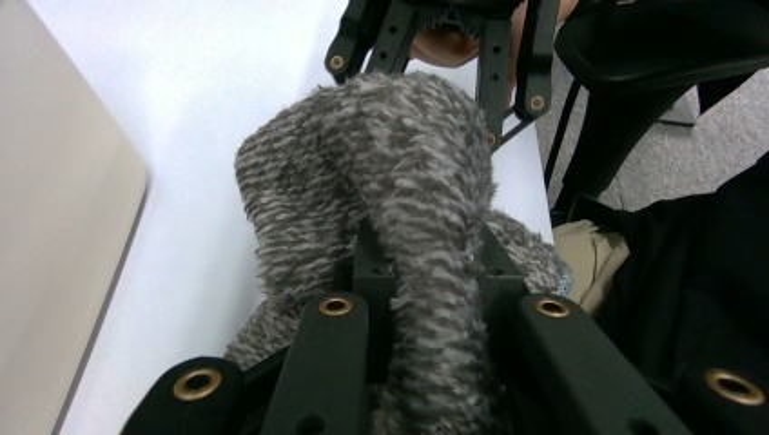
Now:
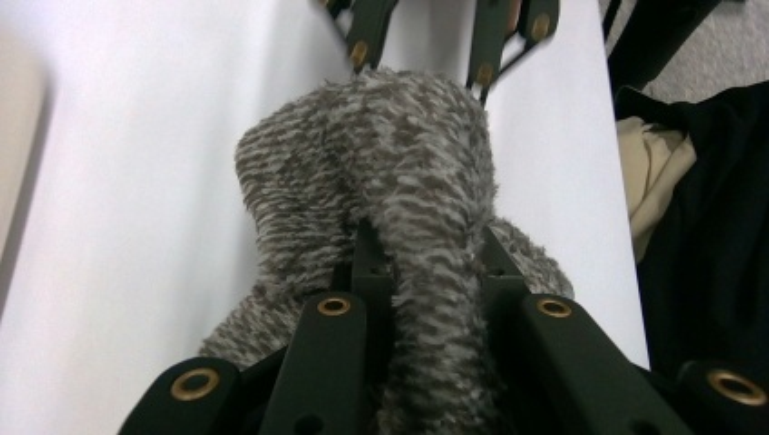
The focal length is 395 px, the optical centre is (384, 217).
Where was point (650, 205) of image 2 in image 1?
[596, 291]
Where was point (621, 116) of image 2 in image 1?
[578, 219]
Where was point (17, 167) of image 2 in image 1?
[123, 240]
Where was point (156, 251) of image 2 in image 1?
[212, 305]
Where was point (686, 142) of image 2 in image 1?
[622, 241]
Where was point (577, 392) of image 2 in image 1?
on the gripper
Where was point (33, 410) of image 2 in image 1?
[109, 422]
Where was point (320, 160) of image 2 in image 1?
moved
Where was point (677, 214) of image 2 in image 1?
[615, 298]
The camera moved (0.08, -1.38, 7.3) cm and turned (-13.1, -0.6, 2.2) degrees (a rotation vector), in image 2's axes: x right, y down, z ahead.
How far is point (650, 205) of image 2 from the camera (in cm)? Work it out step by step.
Same point in image 1: (596, 291)
Lens distortion: small
Without the rotation = (596, 291) rotated by (13.1, 0.6, -2.2) degrees = (599, 192)
Shift in x = 599 − 650 = -51 px
Pixels from centre = 599 − 384 = 215 px
Depth = (focal length × move right − pixels from centre × move ahead) / shift = (395 × 0.08 − 215 × 7.3) / (-51) = (31.6 − 1569.5) / (-51) = -1537.9 / (-51) = 30.2 cm
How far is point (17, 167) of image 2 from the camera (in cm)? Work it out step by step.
Same point in image 1: (123, 240)
Lens distortion: small
Without the rotation = (123, 240) rotated by (13.1, 0.6, -2.2) degrees = (126, 159)
Shift in x = 126 − 17 = 109 px
Pixels from centre = 126 − 384 = -258 px
Depth = (focal length × move right − pixels from centre × move ahead) / shift = (395 × 0.08 − (-258) × 7.3) / 109 = (31.6 − (-1883.4)) / 109 = 1915 / 109 = 17.6 cm
